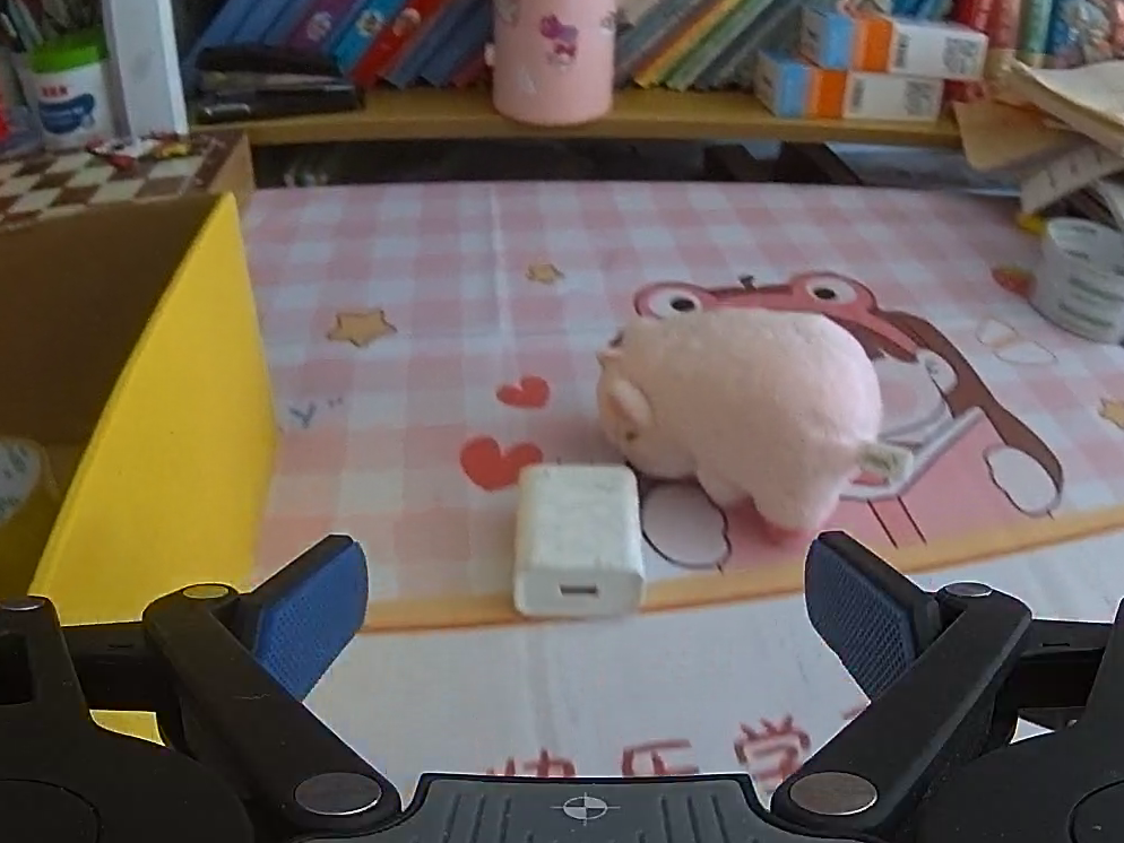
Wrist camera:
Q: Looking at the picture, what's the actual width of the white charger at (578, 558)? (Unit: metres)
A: 0.044 metres.
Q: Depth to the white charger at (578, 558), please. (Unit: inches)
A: 10.6 inches.
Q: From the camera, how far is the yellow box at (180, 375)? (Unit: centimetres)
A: 22.5 centimetres.
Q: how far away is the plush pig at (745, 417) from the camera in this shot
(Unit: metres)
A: 0.290 metres.
